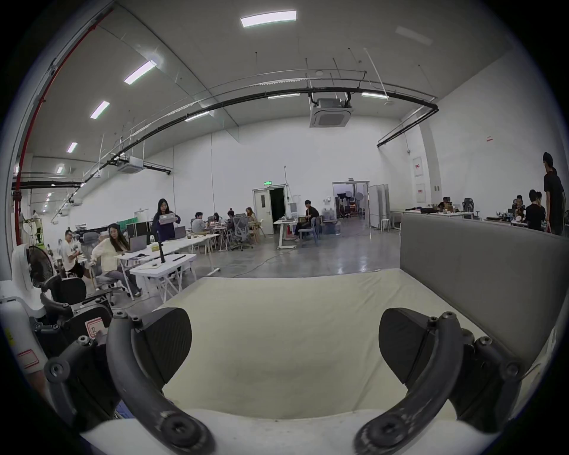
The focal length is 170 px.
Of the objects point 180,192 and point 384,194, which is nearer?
point 384,194

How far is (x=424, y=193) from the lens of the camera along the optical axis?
564.5 cm

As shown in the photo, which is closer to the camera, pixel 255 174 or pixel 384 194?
pixel 384 194

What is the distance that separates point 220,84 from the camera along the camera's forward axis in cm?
372.2

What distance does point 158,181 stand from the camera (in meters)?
7.54

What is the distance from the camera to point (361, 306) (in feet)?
2.94

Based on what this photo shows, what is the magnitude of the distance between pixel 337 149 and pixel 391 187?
2.98 metres

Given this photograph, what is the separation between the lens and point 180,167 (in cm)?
735.0

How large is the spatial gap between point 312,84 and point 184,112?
15.336ft

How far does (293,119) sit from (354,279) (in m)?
7.59

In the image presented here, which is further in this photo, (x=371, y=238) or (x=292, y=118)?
(x=292, y=118)

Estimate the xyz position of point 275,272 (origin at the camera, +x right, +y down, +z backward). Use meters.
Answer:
(-0.163, 0.817, -2.965)

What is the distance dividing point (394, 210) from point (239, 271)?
23.407 feet

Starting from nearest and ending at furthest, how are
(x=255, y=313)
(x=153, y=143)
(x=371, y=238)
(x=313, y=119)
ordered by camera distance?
1. (x=255, y=313)
2. (x=313, y=119)
3. (x=371, y=238)
4. (x=153, y=143)

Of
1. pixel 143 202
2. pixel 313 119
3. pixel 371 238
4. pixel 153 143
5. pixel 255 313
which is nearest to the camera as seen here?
pixel 255 313

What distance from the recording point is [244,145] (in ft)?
22.95

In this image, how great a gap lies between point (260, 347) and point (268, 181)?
696.9 cm

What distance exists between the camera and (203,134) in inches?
274.64

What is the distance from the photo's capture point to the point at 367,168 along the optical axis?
21.826 feet

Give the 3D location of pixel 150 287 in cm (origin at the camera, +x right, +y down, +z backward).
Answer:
(-242.0, 107.7, -229.4)

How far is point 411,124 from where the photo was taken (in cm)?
384.6

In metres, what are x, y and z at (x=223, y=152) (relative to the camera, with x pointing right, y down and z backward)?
(-2.851, -3.514, -7.110)

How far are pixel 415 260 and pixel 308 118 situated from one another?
762.0 cm
